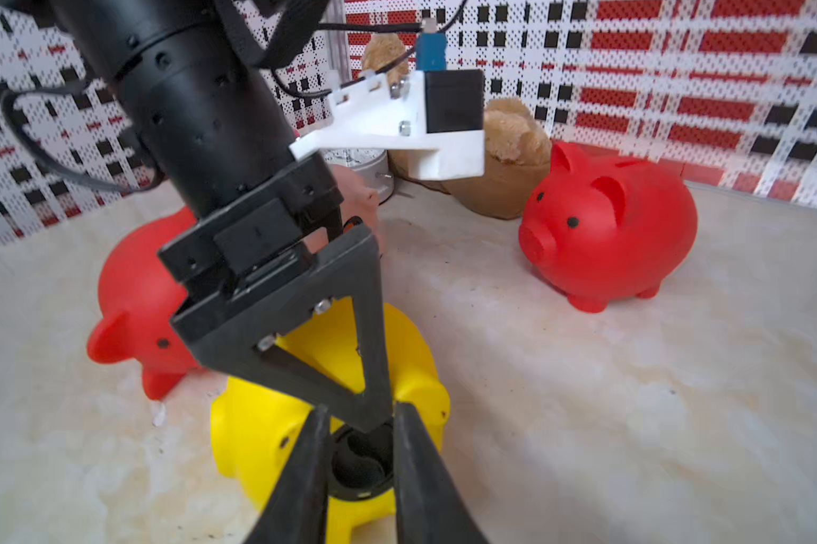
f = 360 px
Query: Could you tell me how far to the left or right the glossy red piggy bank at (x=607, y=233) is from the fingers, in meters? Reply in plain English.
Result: 0.168 m right to line up with the glossy red piggy bank at (x=607, y=233).
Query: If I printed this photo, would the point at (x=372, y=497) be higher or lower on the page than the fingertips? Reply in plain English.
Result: The point at (x=372, y=497) is lower in the photo.
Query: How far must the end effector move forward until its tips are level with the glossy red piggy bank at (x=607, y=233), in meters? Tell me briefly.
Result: 0.156 m ahead.
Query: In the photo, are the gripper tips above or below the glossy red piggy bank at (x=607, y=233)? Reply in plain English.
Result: The gripper tips appear below the glossy red piggy bank at (x=607, y=233) in the photo.
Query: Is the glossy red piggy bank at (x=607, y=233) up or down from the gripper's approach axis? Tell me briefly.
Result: Go down.
